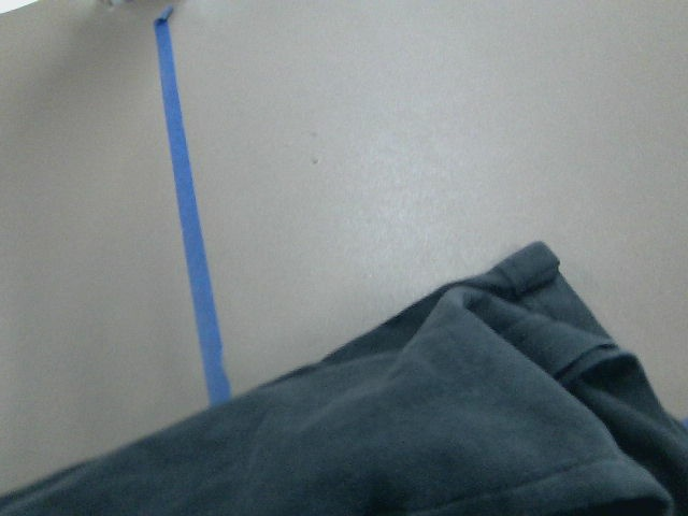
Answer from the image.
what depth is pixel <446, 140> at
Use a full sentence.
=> Seen from the camera, pixel <446, 140> lies at a depth of 29.0 cm.
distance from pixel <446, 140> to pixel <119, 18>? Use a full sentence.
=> The straight-line distance between pixel <446, 140> and pixel <119, 18> is 25.6 cm.
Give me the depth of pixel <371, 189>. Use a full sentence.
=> The z-distance from the camera to pixel <371, 189> is 27.4 cm.
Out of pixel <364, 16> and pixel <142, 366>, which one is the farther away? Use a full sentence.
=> Checking pixel <364, 16> against pixel <142, 366>, the farther from the camera turns out to be pixel <364, 16>.
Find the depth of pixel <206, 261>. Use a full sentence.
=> The depth of pixel <206, 261> is 25.3 cm.
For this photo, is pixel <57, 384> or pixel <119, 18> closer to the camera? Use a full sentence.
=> Pixel <57, 384> and pixel <119, 18> differ in depth, and the closer of them is pixel <57, 384>.
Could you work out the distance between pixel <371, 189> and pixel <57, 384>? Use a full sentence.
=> The estimated distance from pixel <57, 384> to pixel <371, 189> is 17.9 cm.
